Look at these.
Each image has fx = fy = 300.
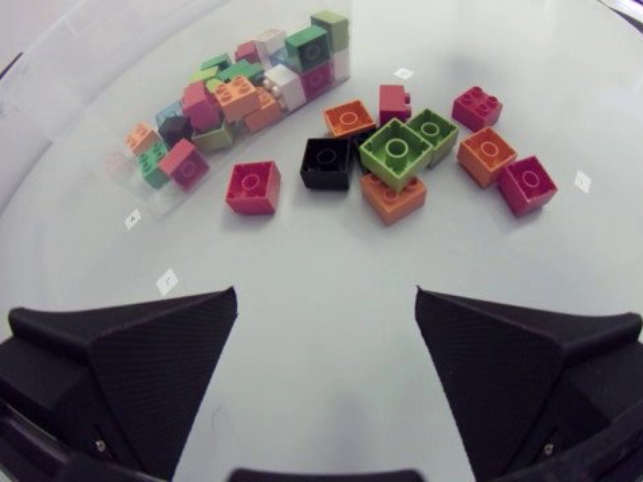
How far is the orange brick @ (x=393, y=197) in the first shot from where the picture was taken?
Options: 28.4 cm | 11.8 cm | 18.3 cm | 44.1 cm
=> 18.3 cm
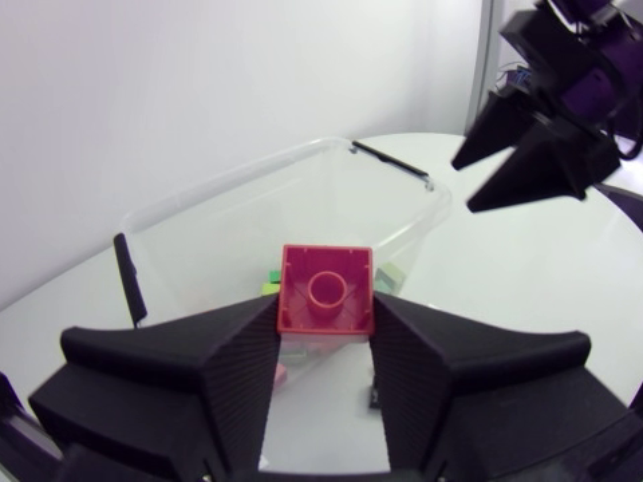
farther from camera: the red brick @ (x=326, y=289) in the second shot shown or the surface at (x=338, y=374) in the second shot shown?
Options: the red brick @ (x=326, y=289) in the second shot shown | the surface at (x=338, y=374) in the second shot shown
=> the surface at (x=338, y=374) in the second shot shown
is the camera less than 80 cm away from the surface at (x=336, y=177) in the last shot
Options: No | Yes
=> Yes
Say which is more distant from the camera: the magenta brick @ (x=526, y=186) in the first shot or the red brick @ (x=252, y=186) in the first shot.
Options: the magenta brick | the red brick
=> the red brick
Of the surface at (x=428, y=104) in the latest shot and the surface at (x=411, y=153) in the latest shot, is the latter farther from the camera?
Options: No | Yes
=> No
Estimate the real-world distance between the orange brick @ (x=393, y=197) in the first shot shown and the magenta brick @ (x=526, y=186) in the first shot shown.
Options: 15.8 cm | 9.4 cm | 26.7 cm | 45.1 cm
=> 9.4 cm
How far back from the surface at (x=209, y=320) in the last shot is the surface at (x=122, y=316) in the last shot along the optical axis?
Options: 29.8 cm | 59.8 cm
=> 29.8 cm
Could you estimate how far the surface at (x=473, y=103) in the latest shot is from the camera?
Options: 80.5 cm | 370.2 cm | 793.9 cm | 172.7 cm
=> 80.5 cm
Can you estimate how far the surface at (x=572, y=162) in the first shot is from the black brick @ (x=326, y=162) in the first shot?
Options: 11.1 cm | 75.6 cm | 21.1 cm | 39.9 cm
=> 21.1 cm
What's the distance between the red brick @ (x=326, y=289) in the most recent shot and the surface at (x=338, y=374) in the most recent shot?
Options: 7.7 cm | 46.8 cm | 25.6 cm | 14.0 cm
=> 25.6 cm
